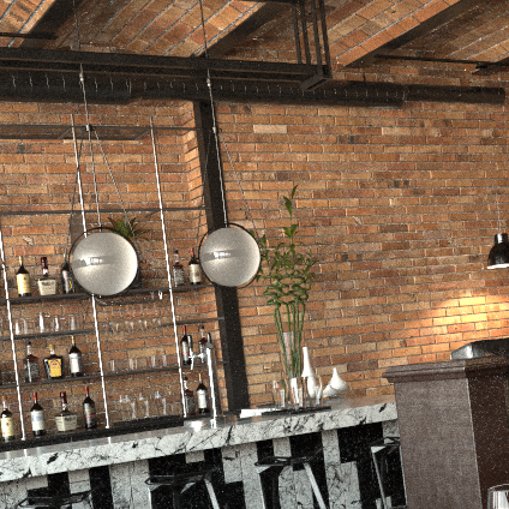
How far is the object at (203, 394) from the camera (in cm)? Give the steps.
Edges: (200, 378), (204, 415)
Actual span: about 27.0 cm
Span in pixels = sqrt((204 - 200)^2 + (415 - 378)^2) = 37 px
Focal length: about 1060 px
Distance = focal length * actual span / span in pixels = 1060 * 27.0 / 37 = 773.5 cm
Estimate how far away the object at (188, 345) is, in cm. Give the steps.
Edges: (184, 326), (189, 368)
Actual span: about 30.7 cm
Span in pixels = sqrt((189 - 184)^2 + (368 - 326)^2) = 42 px
Distance = focal length * actual span / span in pixels = 1060 * 30.7 / 42 = 774.8 cm
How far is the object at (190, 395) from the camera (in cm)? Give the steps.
Edges: (185, 377), (189, 416)
Actual span: about 29.0 cm
Span in pixels = sqrt((189 - 185)^2 + (416 - 377)^2) = 39 px
Distance = focal length * actual span / span in pixels = 1060 * 29.0 / 39 = 788.2 cm
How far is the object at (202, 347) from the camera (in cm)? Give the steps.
Edges: (203, 326), (203, 362)
Actual span: about 26.5 cm
Span in pixels = 362 - 326 = 36 px
Distance = focal length * actual span / span in pixels = 1060 * 26.5 / 36 = 780.3 cm
